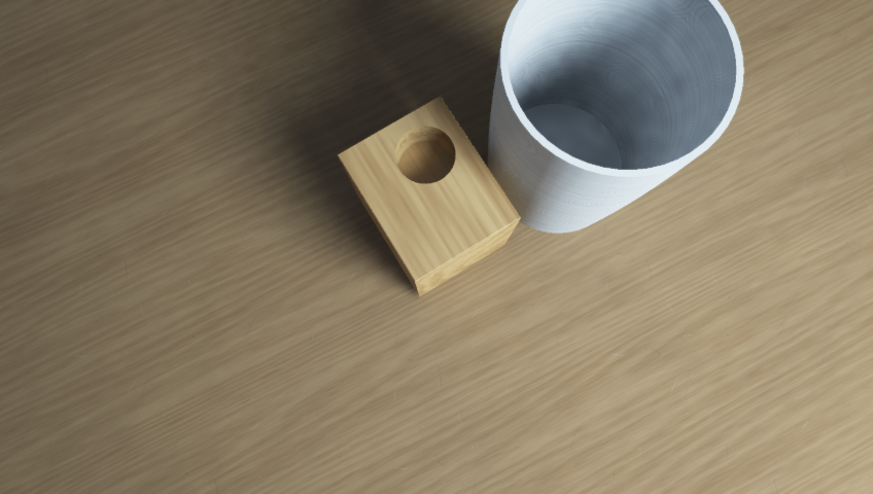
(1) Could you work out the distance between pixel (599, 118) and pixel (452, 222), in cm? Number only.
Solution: 15.0
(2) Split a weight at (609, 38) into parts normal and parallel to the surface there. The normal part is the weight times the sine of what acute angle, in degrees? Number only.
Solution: 2
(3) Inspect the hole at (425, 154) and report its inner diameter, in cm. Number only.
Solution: 3.2
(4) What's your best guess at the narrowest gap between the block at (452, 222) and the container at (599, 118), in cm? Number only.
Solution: 0.8
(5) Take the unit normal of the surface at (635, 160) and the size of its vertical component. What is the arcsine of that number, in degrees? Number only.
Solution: 4
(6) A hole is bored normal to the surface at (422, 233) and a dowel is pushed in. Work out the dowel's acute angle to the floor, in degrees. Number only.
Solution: 90
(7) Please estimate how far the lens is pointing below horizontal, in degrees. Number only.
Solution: 79
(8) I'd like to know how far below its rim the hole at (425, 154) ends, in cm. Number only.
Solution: 2.2
